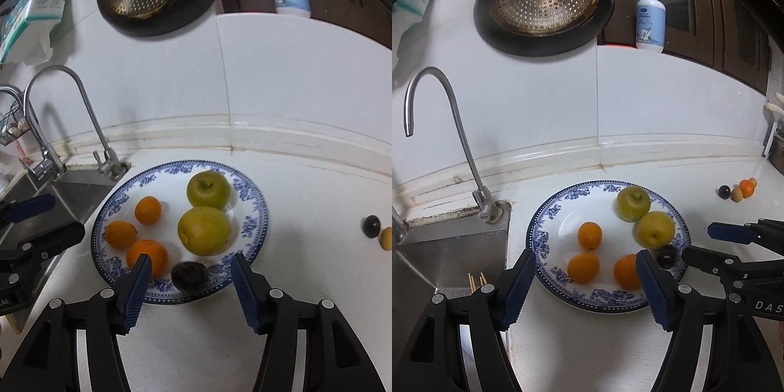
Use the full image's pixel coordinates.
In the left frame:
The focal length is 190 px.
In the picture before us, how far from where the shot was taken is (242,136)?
0.31 meters

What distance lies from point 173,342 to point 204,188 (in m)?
0.16

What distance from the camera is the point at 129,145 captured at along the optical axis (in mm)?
410

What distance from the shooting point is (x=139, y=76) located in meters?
0.30

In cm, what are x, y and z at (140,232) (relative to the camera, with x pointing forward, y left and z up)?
(21.8, 6.8, -4.5)

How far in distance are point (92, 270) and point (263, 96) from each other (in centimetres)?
35.6

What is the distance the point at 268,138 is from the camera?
297 millimetres

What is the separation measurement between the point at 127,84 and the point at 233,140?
244 mm

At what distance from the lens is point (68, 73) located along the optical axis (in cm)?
20.3

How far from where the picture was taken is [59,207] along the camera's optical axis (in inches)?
13.17

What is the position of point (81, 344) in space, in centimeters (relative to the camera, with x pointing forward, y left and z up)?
(11.7, 11.9, -15.2)

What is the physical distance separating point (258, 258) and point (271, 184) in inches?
4.65

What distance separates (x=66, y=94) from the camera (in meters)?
0.36

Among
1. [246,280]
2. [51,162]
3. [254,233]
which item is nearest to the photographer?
[246,280]

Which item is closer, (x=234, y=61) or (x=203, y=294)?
(x=203, y=294)

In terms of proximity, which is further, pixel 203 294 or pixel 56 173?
pixel 56 173

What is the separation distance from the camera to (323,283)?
13.6cm
